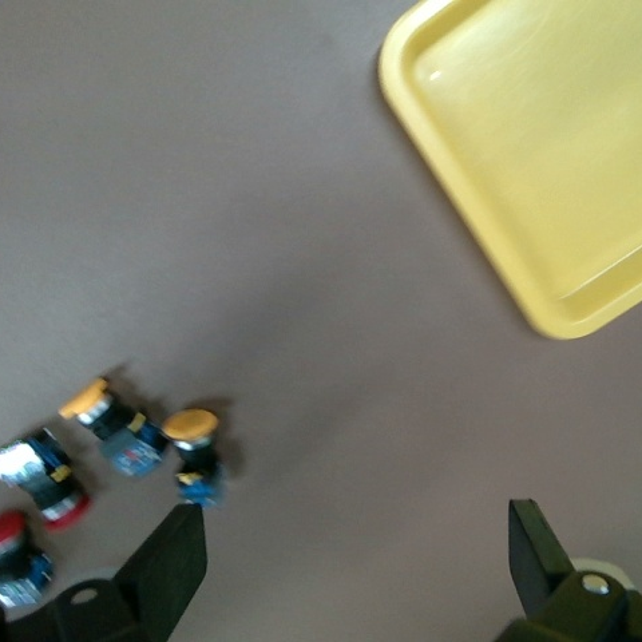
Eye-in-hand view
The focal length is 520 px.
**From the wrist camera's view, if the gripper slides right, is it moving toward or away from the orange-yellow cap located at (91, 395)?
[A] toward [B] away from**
B

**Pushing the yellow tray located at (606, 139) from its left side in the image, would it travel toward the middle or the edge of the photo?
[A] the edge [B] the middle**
A

